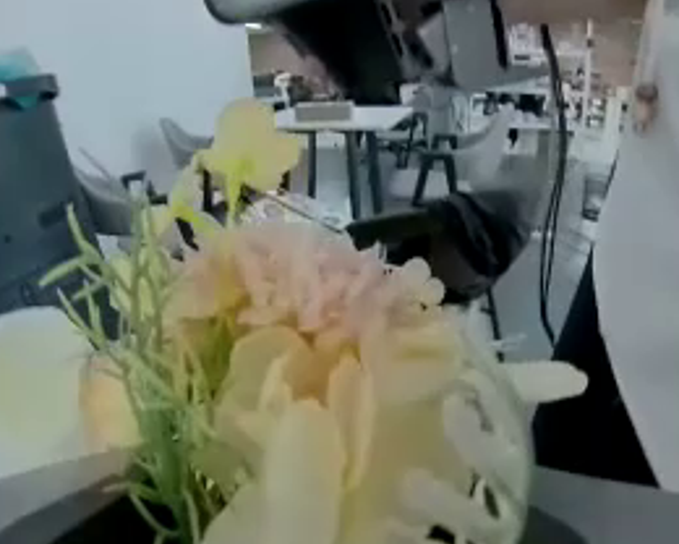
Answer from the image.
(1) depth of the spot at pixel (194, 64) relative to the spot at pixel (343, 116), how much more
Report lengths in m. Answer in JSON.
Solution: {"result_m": 0.71}
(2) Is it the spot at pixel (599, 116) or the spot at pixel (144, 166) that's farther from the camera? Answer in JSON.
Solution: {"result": "spot at pixel (599, 116)"}
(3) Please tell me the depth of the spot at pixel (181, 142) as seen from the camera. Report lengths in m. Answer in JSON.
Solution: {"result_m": 1.94}
